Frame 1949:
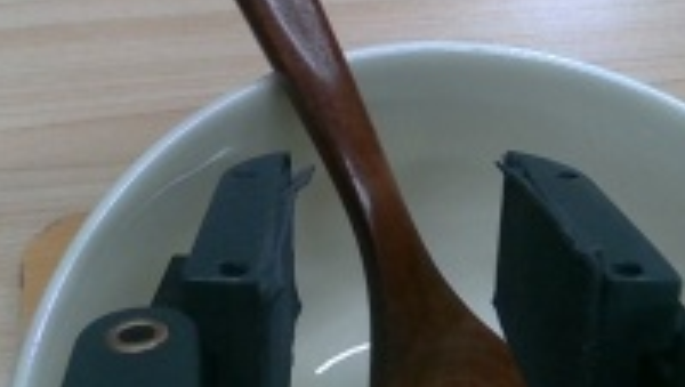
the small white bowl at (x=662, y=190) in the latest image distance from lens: 0.126 m
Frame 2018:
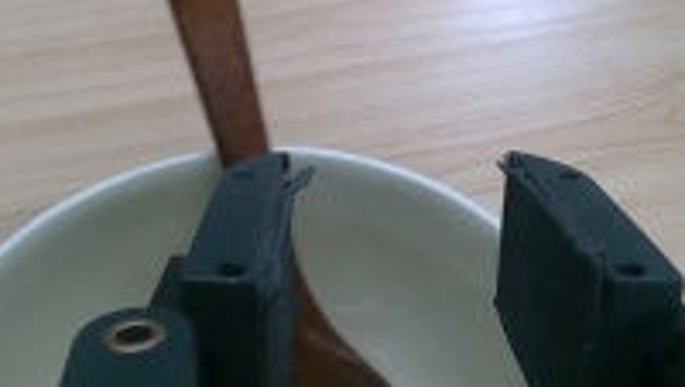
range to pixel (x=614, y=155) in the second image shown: 0.252 m
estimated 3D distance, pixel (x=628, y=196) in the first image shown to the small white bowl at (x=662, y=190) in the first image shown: 0.006 m
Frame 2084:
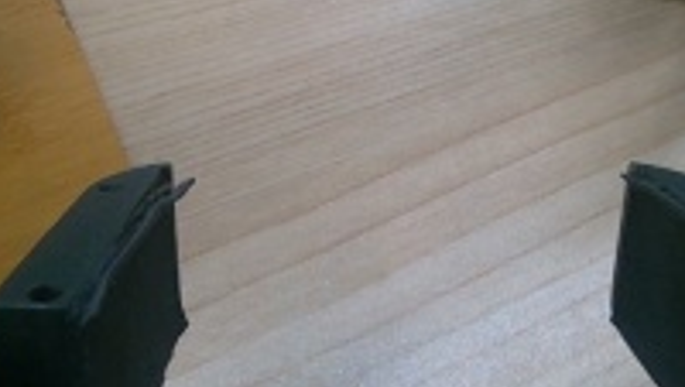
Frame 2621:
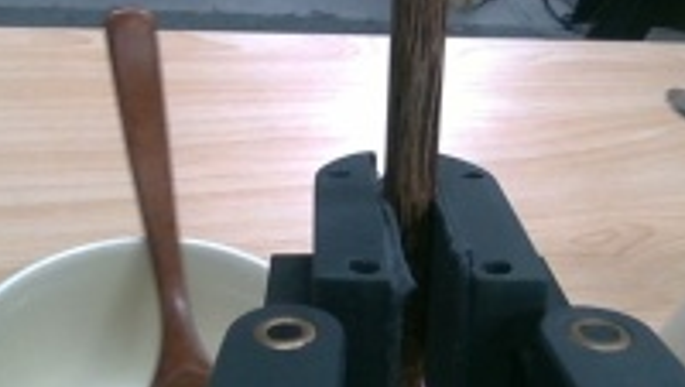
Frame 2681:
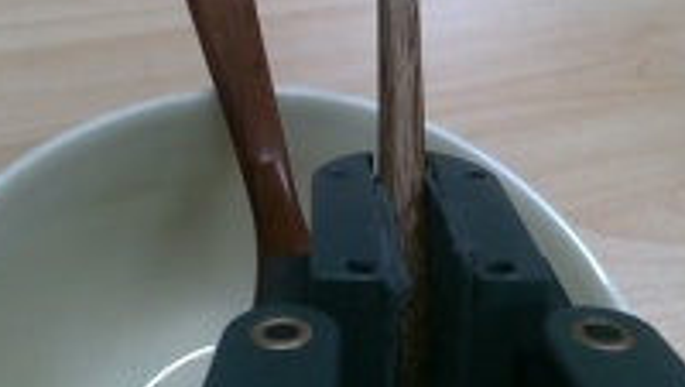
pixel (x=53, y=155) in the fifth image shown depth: 0.124 m
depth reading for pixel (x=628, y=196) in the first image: 0.130 m
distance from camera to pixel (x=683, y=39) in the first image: 0.233 m
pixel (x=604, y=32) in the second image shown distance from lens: 0.292 m
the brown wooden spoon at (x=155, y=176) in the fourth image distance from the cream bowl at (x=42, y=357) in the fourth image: 0.064 m
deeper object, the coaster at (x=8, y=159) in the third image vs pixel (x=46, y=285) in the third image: the coaster at (x=8, y=159) in the third image
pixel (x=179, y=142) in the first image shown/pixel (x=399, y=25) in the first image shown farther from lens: pixel (x=399, y=25) in the first image shown
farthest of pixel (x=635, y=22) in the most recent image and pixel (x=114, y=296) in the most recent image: pixel (x=635, y=22) in the most recent image
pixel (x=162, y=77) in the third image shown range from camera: 0.181 m
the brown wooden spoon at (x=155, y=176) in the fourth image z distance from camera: 0.231 m
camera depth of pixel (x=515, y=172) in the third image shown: 0.167 m
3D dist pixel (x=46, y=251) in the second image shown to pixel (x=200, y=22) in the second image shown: 0.052 m
